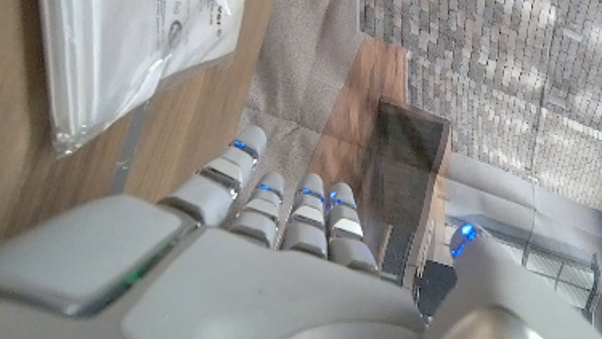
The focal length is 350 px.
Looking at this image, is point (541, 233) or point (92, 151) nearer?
point (92, 151)

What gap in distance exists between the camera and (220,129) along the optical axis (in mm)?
457

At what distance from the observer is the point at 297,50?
0.561 m

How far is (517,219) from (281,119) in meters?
0.407

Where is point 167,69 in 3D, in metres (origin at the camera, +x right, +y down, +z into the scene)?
(-0.086, -0.062, 0.262)

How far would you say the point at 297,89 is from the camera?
55.7cm

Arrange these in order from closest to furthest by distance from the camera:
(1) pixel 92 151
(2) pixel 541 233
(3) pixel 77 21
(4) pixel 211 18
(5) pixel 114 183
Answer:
(3) pixel 77 21 → (1) pixel 92 151 → (5) pixel 114 183 → (4) pixel 211 18 → (2) pixel 541 233

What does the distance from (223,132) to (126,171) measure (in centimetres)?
20.7

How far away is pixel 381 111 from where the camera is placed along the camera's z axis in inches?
21.66

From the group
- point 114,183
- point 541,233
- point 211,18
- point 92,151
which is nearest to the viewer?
point 92,151

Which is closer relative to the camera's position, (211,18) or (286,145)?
(211,18)

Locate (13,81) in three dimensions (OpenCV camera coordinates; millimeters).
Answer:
(-111, -33, 167)

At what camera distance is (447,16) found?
0.578m

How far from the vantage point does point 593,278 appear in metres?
0.513

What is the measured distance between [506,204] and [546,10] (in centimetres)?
35.6

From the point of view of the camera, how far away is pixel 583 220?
1.744ft

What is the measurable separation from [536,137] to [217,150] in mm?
518

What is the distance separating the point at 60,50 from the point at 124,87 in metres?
0.037

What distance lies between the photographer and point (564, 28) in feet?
1.902

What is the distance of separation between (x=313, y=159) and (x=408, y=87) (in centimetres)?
18.8

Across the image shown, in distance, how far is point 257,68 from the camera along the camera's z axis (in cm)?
55.8

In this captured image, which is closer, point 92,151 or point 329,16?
point 92,151

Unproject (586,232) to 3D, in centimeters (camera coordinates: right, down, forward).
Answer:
(48.8, 10.0, 52.6)
